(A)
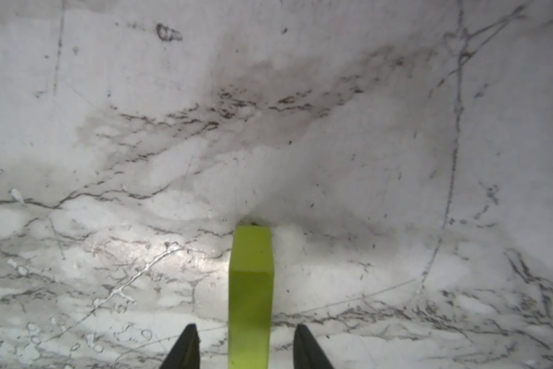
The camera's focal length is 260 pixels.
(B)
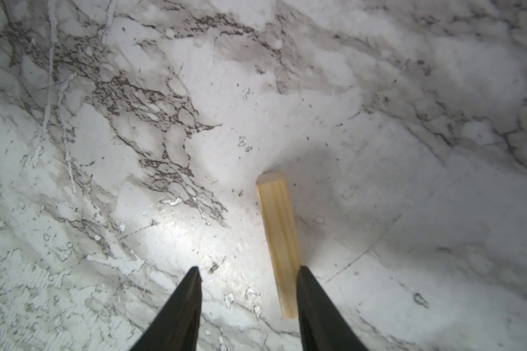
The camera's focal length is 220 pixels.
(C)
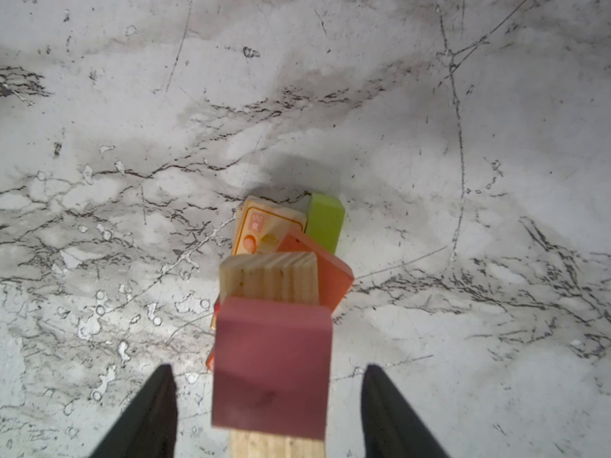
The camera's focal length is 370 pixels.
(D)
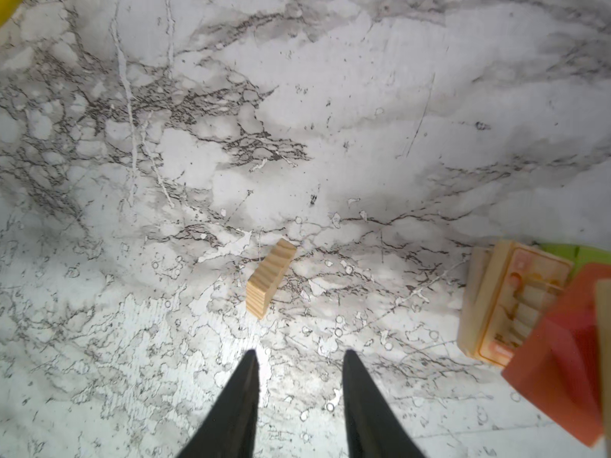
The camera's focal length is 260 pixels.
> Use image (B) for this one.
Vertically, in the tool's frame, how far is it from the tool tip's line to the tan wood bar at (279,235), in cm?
up by 1.2 cm
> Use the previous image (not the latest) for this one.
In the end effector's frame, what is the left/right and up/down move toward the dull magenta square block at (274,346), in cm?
right by 0.2 cm; up by 0.7 cm
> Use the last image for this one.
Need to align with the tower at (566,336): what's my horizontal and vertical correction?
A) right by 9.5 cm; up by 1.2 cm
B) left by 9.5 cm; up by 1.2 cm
A
